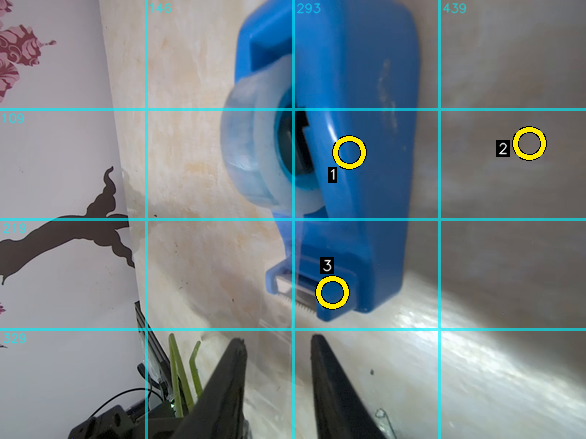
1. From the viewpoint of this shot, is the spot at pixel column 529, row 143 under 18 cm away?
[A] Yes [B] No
[A] Yes
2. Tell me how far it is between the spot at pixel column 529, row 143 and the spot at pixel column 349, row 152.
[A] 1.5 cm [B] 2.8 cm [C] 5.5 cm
[C] 5.5 cm
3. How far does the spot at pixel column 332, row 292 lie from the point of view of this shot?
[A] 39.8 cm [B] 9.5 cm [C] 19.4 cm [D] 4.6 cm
[B] 9.5 cm
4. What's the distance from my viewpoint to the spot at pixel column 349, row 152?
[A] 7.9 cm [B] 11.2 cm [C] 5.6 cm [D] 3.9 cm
[A] 7.9 cm
